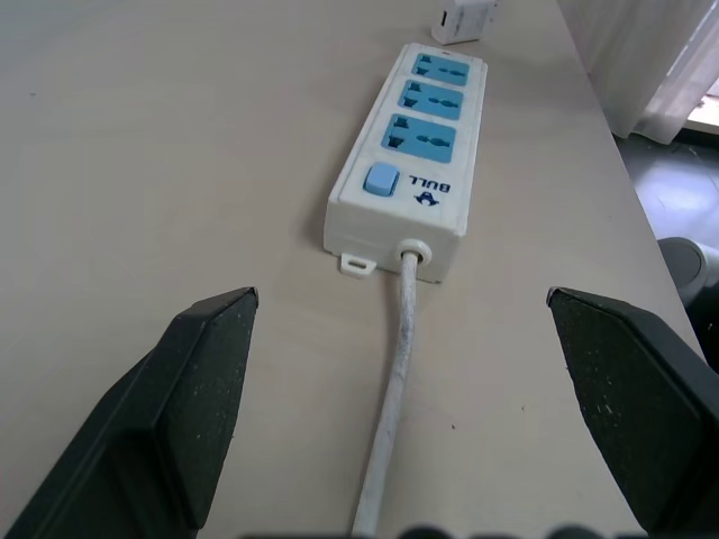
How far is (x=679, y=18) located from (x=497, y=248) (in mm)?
1319

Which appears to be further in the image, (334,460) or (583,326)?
(334,460)

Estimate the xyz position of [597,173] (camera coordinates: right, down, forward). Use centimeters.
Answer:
(14.0, -5.8, 26.0)

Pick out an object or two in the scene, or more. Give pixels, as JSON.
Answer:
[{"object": "cord", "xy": [396, 393]}]

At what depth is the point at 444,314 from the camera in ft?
0.591

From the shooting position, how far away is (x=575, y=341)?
0.291 ft

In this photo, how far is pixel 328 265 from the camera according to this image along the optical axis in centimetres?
19.0

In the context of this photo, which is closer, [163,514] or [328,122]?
[163,514]

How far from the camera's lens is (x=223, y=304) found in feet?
0.271

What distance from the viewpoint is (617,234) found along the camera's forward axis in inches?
8.93

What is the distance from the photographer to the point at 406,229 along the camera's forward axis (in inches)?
6.84

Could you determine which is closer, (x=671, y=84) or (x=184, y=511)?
(x=184, y=511)

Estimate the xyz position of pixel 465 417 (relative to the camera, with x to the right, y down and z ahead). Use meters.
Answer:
(0.036, 0.050, 0.151)

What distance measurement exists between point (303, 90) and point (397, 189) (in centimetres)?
13.8

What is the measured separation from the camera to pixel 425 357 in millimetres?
166

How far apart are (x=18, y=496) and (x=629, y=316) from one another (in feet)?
0.514

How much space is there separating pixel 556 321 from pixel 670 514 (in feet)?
0.137

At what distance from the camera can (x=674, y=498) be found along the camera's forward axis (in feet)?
0.204
